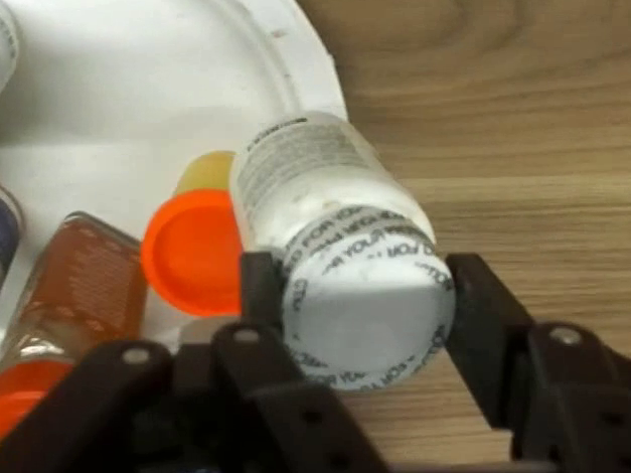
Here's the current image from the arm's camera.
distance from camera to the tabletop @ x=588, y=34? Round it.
It's 0.29 metres away.
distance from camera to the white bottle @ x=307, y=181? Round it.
It's 0.18 metres away.
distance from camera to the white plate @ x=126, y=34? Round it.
It's 0.27 metres away.
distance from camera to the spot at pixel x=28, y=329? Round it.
It's 0.24 metres away.
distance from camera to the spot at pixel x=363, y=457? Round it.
It's 0.09 metres away.
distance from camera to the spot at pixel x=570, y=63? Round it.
It's 0.29 metres away.
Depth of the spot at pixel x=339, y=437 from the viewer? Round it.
0.10 metres from the camera.
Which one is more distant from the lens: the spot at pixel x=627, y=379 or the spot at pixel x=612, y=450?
That's the spot at pixel x=627, y=379.
